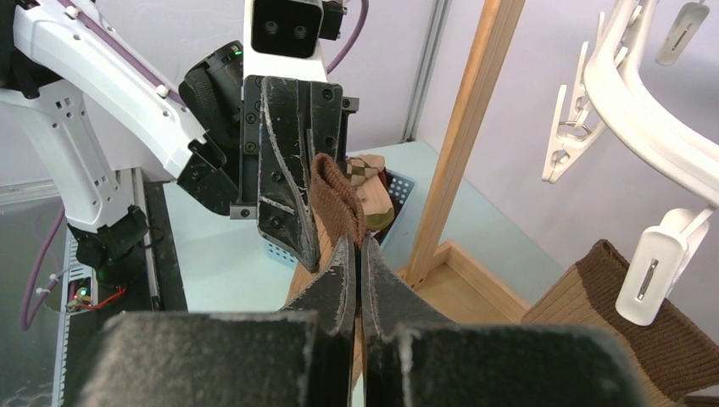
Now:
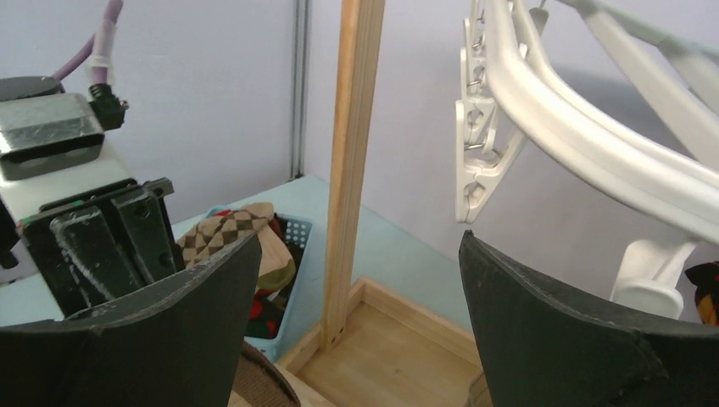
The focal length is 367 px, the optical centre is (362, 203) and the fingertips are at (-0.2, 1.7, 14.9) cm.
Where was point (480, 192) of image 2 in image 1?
[565, 159]
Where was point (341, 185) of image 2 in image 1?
[452, 147]
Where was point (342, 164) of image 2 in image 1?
[458, 129]
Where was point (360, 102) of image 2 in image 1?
[486, 77]
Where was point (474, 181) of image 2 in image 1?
[562, 149]
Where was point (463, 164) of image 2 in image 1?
[556, 134]
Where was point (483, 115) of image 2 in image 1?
[587, 102]
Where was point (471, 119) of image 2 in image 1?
[580, 104]
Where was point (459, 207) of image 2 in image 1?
[546, 169]
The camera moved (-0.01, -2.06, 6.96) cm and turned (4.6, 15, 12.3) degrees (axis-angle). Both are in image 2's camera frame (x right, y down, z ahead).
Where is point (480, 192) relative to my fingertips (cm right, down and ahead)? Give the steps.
Match in image 1: (565, 159)
Lens distortion: small
Corrected for the turn = (565, 159) rotated by (-4.6, -15, -12.3) degrees = (443, 163)
Shift in x = 443 - 480 = -37 px
Pixels from centre = 443 - 362 = 81 px
Depth = (focal length · move right - pixels from centre · move ahead) / shift = (367 · (-0.01) - 81 · 6.96) / (-37) = (-3.67 - 563.76) / (-37) = -567.43 / (-37) = 15.3 cm
Right of the camera = (x - centre x) · depth / focal length = (480 - 362) · 15.3 / 367 = 4.9 cm
Down from the camera = (y - centre y) · depth / focal length = (192 - 203) · 15.3 / 367 = -0.5 cm
From the fingertips = (right, down, depth) - fingertips = (4.9, -0.5, 15.3) - (-0.2, 1.7, 14.9) = (5.1, -2.2, 0.4) cm
Is that point where the fingertips would close? no
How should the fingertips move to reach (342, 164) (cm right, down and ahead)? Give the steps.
Match in image 1: (458, 129)
Lens distortion: small, but the parallax is too slight for a reliable depth
Depth by eye ≈ 38.0 cm
Right of the camera = (x - centre x) · depth / focal length = (342 - 362) · 38.0 / 367 = -2.1 cm
Down from the camera = (y - centre y) · depth / focal length = (164 - 203) · 38.0 / 367 = -4.0 cm
From the fingertips = (right, down, depth) - fingertips = (-2.1, -4.0, 38.0) - (-0.2, 1.7, 14.9) = (-1.9, -5.7, 23.1) cm
Is that point where the fingertips would close? no
